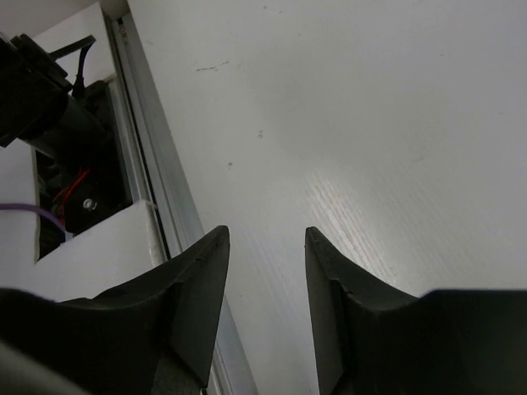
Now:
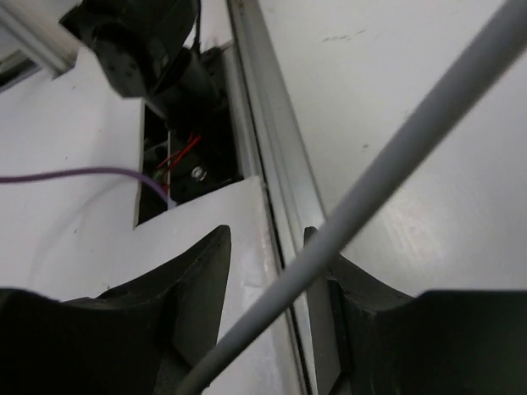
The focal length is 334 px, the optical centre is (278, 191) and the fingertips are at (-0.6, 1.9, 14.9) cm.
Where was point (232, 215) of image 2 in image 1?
[125, 239]
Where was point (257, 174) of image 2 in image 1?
[143, 198]
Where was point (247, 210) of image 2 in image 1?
[138, 232]
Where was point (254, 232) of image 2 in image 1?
[145, 250]
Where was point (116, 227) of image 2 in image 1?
[16, 264]
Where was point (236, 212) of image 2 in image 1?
[128, 235]
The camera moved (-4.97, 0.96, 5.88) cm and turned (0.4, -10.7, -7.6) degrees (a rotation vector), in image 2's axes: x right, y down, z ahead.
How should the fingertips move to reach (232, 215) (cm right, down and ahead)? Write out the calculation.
Same point in image 1: (125, 239)
Lens distortion: small
Without the rotation = (125, 239) rotated by (-0.4, 10.7, 7.6) degrees = (190, 223)
Disparity in x = 190 - 232 = -42 px
Pixels from centre = 190 - 278 = -88 px
Depth = (focal length * move right - pixels from centre * move ahead) / disparity = (334 * (-4.97) - (-88) * 5.88) / (-42) = (-1659.98 - (-517.44)) / (-42) = -1142.54 / (-42) = 27.2 cm
Right of the camera = (x - centre x) * depth / focal length = (232 - 278) * 27.2 / 334 = -3.7 cm
Down from the camera = (y - centre y) * depth / focal length = (215 - 191) * 27.2 / 334 = 2.0 cm
From the fingertips = (right, down, depth) - fingertips = (-3.7, 2.0, 27.2) - (-0.6, 1.9, 14.9) = (-3.1, 0.1, 12.3) cm
Is that point where the fingertips would close? no
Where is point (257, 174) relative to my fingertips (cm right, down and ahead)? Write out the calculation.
Same point in image 1: (143, 198)
Lens distortion: small
Without the rotation = (143, 198) rotated by (-0.4, 10.7, 7.6) degrees = (211, 187)
Disparity in x = 211 - 257 = -46 px
Pixels from centre = 211 - 278 = -67 px
Depth = (focal length * move right - pixels from centre * move ahead) / disparity = (334 * (-4.97) - (-67) * 5.88) / (-46) = (-1659.98 - (-393.96)) / (-46) = -1266.02 / (-46) = 27.5 cm
Right of the camera = (x - centre x) * depth / focal length = (257 - 278) * 27.5 / 334 = -1.7 cm
Down from the camera = (y - centre y) * depth / focal length = (174 - 191) * 27.5 / 334 = -1.4 cm
From the fingertips = (right, down, depth) - fingertips = (-1.7, -1.4, 27.5) - (-0.6, 1.9, 14.9) = (-1.1, -3.3, 12.6) cm
Is that point where the fingertips would close? no
